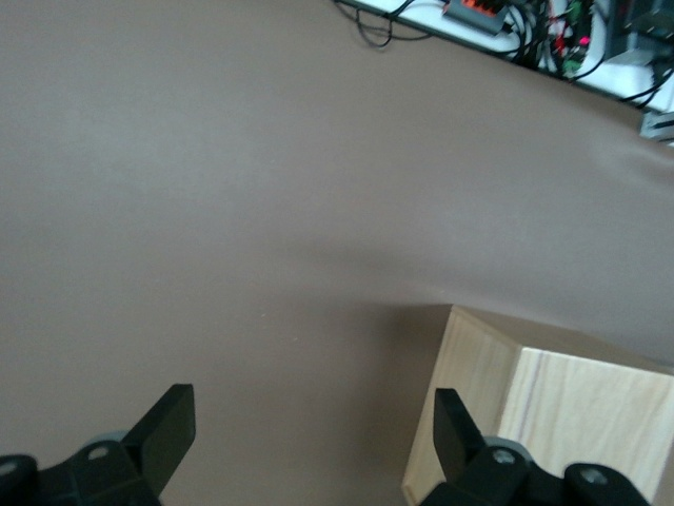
Prompt: Work out how far point column 220, row 480 is from the camera's viewpoint. In centimeters, please. A rough figure will do. Number only.
Response: 69

Prompt: quick q: point column 611, row 124 under 50 centimeters from the cam?
Response: nope

Prompt: Please report the distance between the lens and point column 185, row 218. In centimeters, please. A rough figure will do. Number only.
Response: 63

Prompt: How far is point column 290, row 386 from me, looking through this camera, in centimeters? A rough figure will do. Number only.
Response: 68

Prompt: What's the spatial distance between point column 290, row 386 and point column 185, row 218, in centimeters? A rough figure will do. Number only.
Response: 32

Prompt: Is the gap between the camera and point column 527, row 104 smaller than 160 centimeters?
Response: yep

Prompt: Tell me the distance between the camera and point column 86, row 337. In centimeters, please. A rough figure will do. Number only.
Response: 63

Prompt: What's the depth to point column 85, row 166, in centimeters? A rough figure will do. Number only.
Response: 60

